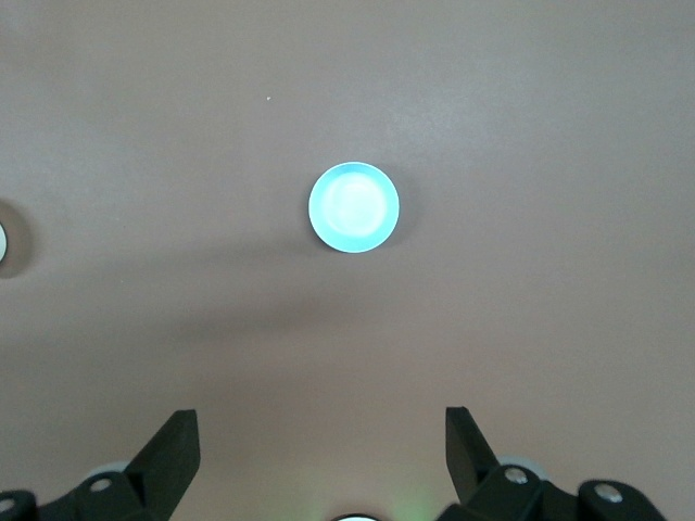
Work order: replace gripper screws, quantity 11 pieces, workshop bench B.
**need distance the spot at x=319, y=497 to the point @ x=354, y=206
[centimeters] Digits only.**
48.8

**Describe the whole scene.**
A plain grey-beige surface fills most of the view, with a glowing-looking pale-cyan disc or dish near the upper middle. Parts of other pale round shapes show at the left and bottom edges. Two black gripper fingers with silver-coloured screws come in from the lower left and lower right.

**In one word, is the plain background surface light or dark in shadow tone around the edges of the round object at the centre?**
Dark

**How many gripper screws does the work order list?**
11 pieces

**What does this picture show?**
A bright pale-cyan round object sits against a plain grey-beige surface, with two black gripper fingers reaching in from the bottom corners.

